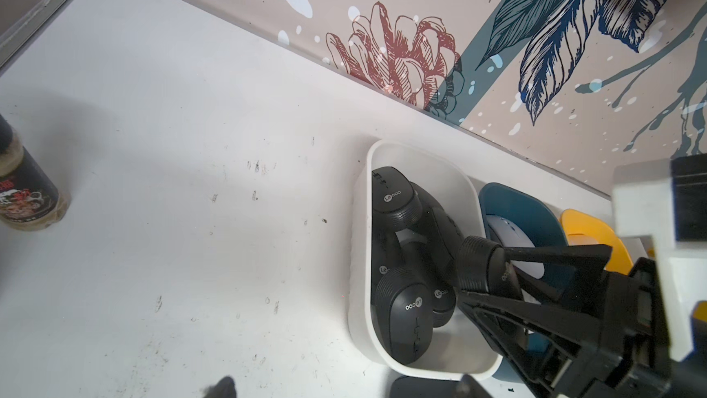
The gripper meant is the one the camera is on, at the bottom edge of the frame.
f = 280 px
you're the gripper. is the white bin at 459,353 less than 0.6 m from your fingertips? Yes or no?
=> Yes
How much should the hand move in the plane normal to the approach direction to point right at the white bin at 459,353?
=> 0.128 m to the right, then 0.165 m down
